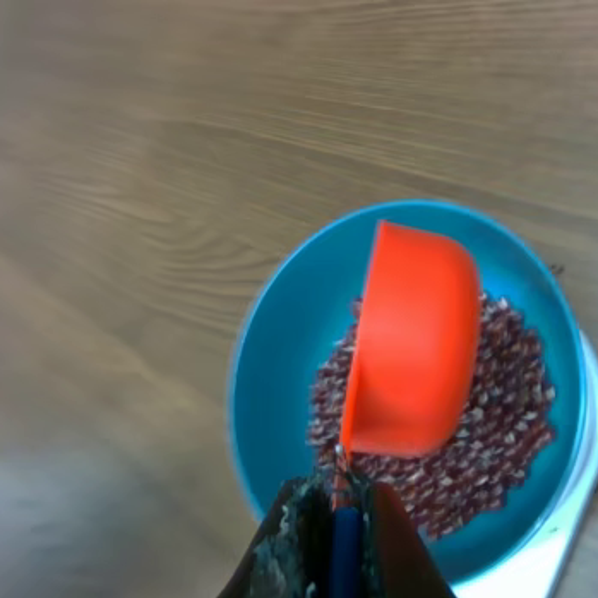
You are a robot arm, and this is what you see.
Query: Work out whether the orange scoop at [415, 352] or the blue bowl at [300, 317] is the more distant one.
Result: The blue bowl is further away.
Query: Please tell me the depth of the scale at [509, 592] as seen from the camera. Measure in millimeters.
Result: It's 265 millimeters away.
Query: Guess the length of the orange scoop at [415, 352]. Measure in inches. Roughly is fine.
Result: That's around 2 inches.
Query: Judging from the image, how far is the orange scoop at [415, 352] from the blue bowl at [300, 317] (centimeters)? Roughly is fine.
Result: I'd say 18 centimeters.
